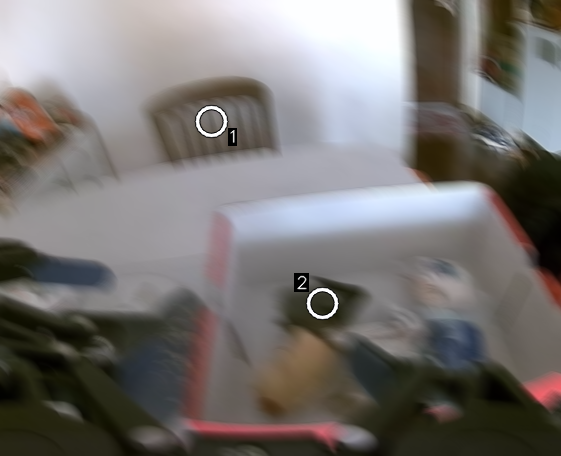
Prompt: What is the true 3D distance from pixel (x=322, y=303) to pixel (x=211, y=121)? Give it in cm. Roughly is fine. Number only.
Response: 110

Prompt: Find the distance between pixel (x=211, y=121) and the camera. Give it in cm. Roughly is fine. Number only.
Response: 125

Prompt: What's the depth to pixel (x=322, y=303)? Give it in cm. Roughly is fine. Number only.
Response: 31

